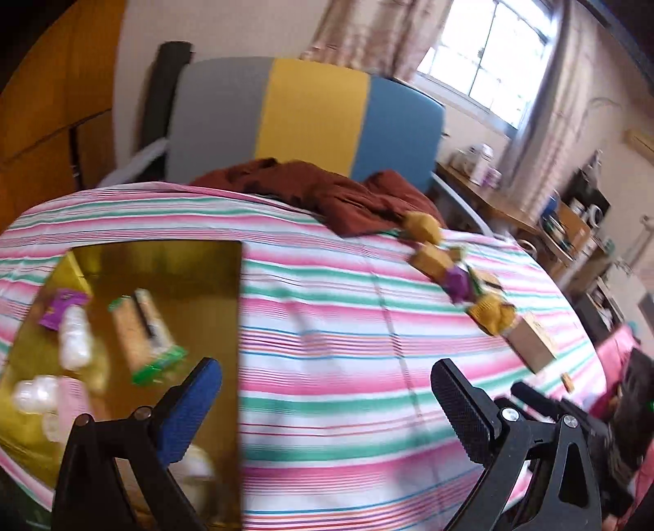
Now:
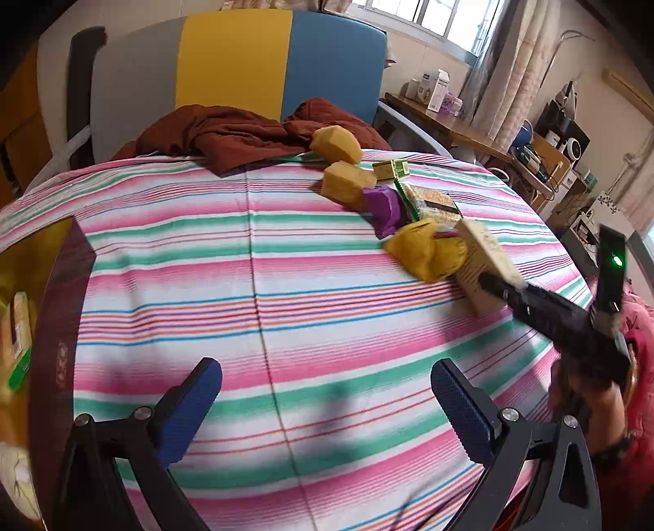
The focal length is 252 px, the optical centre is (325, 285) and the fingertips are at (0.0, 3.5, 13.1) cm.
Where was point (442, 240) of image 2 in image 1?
[505, 307]
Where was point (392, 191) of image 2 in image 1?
[464, 272]
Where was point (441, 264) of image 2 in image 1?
[504, 323]
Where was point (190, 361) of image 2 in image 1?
[361, 373]
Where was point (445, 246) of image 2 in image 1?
[507, 310]
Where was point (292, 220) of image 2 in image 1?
[401, 285]
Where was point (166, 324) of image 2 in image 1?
[337, 347]
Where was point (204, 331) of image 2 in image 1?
[364, 354]
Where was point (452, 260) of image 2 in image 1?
[509, 320]
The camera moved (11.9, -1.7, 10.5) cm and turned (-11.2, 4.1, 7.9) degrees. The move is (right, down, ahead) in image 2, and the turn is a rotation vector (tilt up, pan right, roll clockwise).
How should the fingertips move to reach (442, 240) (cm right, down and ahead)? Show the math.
Same point in image 1: (505, 307)
Lens distortion: too large to triangulate
Depth by eye ≈ 22.9 cm
Right of the camera ≈ 11.7 cm
Down from the camera ≈ -4.5 cm
From the fingertips = (right, down, depth) - fingertips = (11.7, -4.5, 22.9) - (0.0, 3.5, 13.1) = (11.7, -8.0, 9.8) cm
Between the fingers? no
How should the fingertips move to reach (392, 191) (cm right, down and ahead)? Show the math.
Same point in image 1: (464, 272)
Lens distortion: too large to triangulate
Depth by eye ≈ 27.2 cm
Right of the camera ≈ 7.9 cm
Down from the camera ≈ -11.0 cm
From the fingertips = (right, down, depth) - fingertips = (7.9, -11.0, 27.2) - (0.0, 3.5, 13.1) = (7.9, -14.5, 14.1) cm
Between the fingers? no
